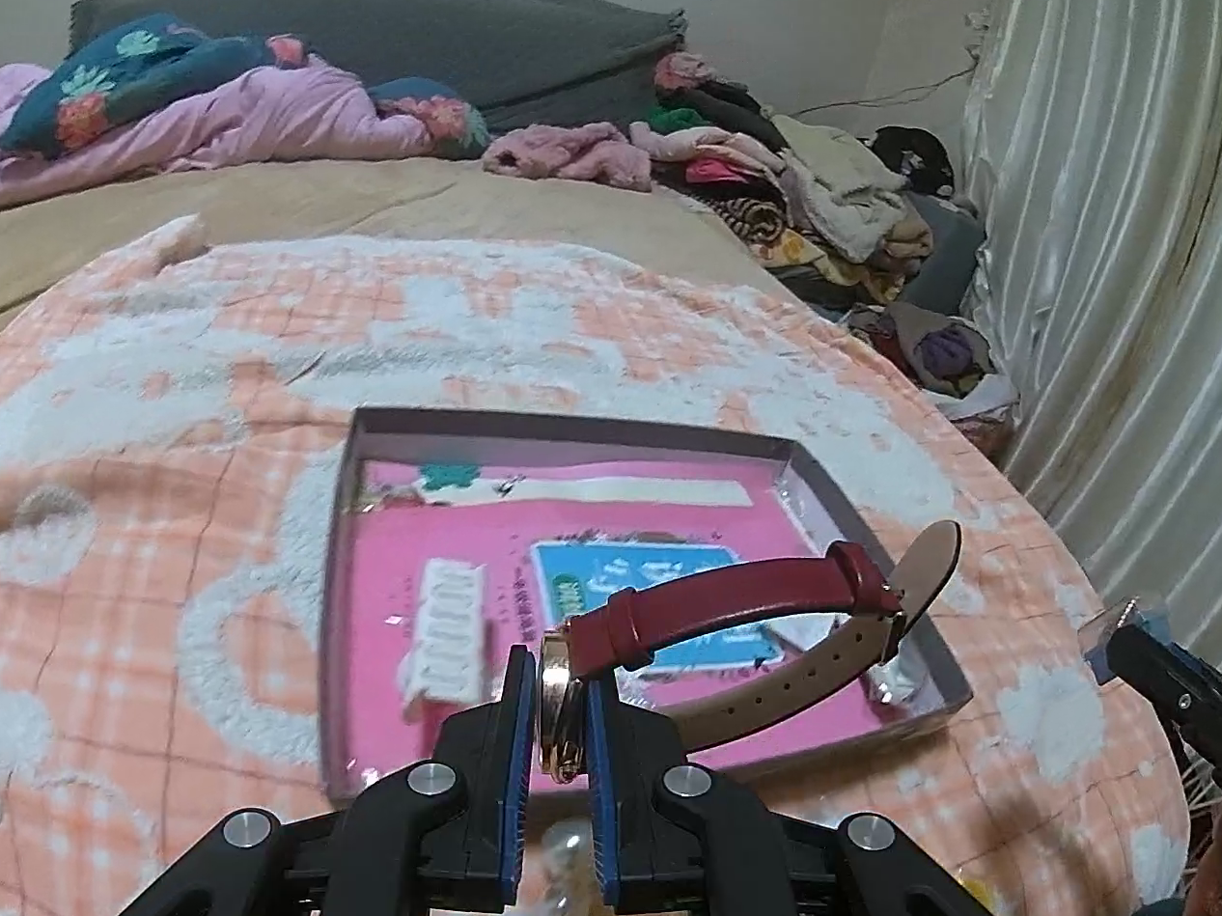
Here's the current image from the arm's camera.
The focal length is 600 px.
Turn the picture a quarter turn counterclockwise: would the white comb-like clip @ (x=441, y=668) be below or above the wristwatch? below
If something is placed just right of the wristwatch in the picture, is it on the side of the wristwatch that faces the white comb-like clip? no
Rebuilding this photo as paper cutout layers, should the white comb-like clip be placed in front of the wristwatch? no
If one sentence says the shallow pink-lined tray @ (x=382, y=546) is not left of centre and another says the shallow pink-lined tray @ (x=382, y=546) is not right of centre, which sentence is correct, the second or the first? the second
Subtracting the camera distance of the wristwatch from that of the white comb-like clip, is the result negative or positive? positive
